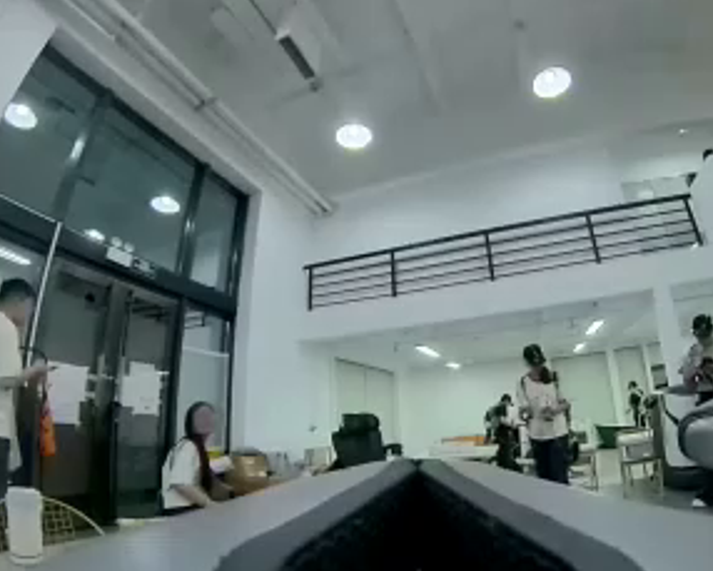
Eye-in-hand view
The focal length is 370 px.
Is it the case that the point at column 230, row 11 lies farther from the camera than the point at column 567, row 225?
A) No B) Yes
Answer: A
how far away is the point at column 208, row 273 from the camera in this shot
A) 2.59 metres B) 9.70 metres C) 5.02 metres D) 1.34 metres
Answer: C
What's the range from the camera to the point at column 459, row 287?
A) 5.07 metres B) 9.56 metres C) 2.69 metres
Answer: A
Estimate how far from the lens the point at column 210, row 86 is.
A) 4.67 metres B) 9.25 metres C) 2.35 metres
Answer: A
I want to know how far the point at column 679, row 287 is from the camera.
A) 1.08 metres B) 2.01 metres C) 7.05 metres D) 3.77 metres
Answer: D
